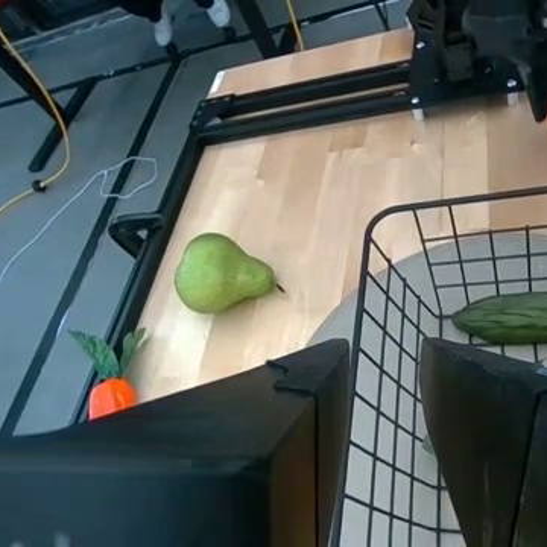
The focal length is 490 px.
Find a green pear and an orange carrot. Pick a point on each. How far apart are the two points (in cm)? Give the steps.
Green pear: pixel (221, 274), depth: about 50.4 cm
Orange carrot: pixel (111, 397), depth: about 49.8 cm
Gap in the image plane: about 16.7 cm
Depth gap = 50.4 - 49.8 = 0.6 cm
Straight-line distance = sqrt(gap in the image plane^2 + depth gap^2) = sqrt(16.7^2 + 0.6^2) = 16.7 cm
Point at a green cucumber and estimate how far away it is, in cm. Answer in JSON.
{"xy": [538, 316], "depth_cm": 39.3}
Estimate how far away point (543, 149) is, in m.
0.516
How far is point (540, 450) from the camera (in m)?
0.061
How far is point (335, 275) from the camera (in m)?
0.525
